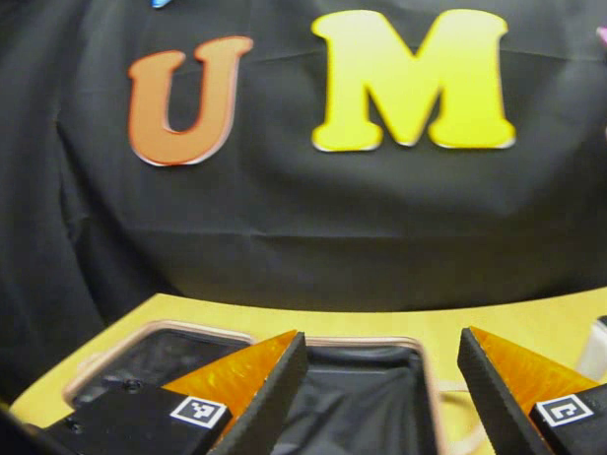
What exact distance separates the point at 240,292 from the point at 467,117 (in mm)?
565

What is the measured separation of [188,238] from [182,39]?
471mm

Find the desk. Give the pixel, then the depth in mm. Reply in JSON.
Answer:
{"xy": [531, 325], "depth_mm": 406}

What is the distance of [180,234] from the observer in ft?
2.05

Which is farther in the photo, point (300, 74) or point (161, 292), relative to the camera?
point (161, 292)

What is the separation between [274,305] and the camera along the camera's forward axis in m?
0.62

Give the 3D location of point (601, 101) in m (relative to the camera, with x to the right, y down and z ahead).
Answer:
(0.509, -0.251, 0.315)

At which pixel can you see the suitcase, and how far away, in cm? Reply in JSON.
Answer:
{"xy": [354, 434], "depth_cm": 28.3}

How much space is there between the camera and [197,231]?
61.1 cm

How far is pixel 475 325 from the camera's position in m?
0.46

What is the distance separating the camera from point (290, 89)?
481 mm

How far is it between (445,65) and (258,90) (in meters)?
0.32

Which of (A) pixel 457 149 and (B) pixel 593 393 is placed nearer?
(B) pixel 593 393

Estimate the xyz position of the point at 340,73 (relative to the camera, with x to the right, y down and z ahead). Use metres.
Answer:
(0.047, -0.283, 0.450)

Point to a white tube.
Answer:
(600, 346)

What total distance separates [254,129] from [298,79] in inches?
4.81

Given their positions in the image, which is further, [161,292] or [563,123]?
[161,292]

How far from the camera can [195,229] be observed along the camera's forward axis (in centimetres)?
61.0

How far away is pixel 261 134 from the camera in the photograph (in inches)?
20.31

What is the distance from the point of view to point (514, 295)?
0.48 metres
